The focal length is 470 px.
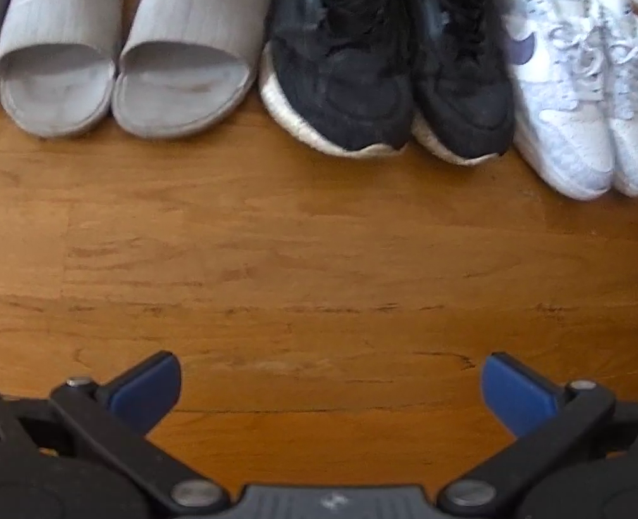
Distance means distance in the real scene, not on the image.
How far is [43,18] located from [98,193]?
0.445ft

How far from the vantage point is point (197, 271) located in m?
0.295

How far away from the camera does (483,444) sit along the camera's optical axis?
12.31 inches

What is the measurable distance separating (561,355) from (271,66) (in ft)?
1.067

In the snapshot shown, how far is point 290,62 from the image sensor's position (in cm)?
29.6

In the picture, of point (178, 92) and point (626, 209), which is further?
point (626, 209)

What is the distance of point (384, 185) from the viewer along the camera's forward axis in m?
0.343

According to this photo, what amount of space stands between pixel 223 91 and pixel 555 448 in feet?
0.991

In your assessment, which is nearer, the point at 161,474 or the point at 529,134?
the point at 161,474

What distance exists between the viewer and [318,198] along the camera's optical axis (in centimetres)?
32.8

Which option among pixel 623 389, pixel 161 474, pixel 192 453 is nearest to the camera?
pixel 161 474

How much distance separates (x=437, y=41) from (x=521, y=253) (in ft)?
0.601

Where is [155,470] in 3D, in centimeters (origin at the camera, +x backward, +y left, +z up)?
(-6.7, 2.7, -3.4)

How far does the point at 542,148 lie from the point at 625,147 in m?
0.104

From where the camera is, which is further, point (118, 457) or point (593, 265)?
point (593, 265)

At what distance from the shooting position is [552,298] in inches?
14.14

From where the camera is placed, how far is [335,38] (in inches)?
11.83

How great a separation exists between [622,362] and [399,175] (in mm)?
279

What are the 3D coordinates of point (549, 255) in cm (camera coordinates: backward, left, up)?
(-36.8, -19.9, 0.3)

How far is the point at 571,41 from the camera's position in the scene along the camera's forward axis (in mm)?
324

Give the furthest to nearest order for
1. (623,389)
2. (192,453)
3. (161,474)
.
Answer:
(623,389), (192,453), (161,474)

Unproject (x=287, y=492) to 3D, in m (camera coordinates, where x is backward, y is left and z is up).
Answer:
(-0.062, 0.005, -0.034)

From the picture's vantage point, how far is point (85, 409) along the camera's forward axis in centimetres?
8.4
